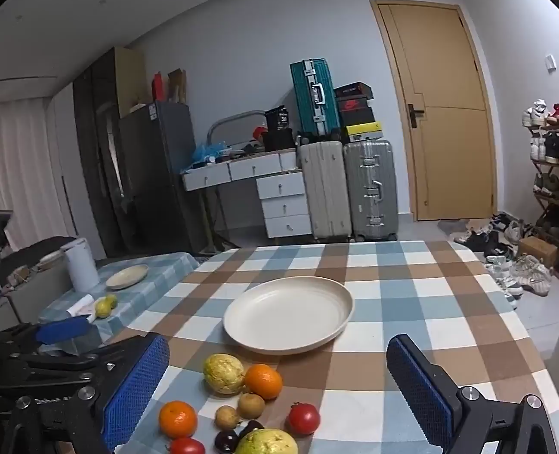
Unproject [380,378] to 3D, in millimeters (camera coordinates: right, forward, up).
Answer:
(115, 244, -165)

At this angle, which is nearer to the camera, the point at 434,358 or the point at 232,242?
the point at 434,358

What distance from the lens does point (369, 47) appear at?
6.156 feet

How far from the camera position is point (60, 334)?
16.0 cm

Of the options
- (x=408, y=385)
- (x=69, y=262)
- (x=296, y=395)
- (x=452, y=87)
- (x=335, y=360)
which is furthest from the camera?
(x=452, y=87)

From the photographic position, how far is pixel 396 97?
6.462 feet

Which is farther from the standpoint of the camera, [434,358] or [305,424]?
[434,358]

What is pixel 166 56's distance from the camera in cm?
227.4

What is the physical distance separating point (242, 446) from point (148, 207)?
2.432m

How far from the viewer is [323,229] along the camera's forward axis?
1958 millimetres

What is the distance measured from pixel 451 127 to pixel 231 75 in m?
2.077

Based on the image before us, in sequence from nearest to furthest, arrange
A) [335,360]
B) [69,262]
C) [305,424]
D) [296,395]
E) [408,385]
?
[408,385], [305,424], [296,395], [335,360], [69,262]

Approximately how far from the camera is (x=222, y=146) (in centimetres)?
230.6

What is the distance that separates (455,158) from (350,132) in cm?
109.0

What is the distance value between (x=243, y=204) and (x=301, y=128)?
0.977m

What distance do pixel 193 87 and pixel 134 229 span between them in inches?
62.12

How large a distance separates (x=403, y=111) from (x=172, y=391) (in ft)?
8.062

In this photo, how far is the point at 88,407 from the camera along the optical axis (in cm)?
5.0

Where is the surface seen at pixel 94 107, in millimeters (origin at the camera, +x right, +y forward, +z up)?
(-1973, 2127, 1390)

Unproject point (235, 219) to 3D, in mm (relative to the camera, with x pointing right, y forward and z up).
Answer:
(-430, 2585, 74)

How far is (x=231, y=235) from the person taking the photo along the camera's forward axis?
2.556 m

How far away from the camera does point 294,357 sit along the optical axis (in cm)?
30.8

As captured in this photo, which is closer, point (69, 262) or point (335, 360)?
point (335, 360)
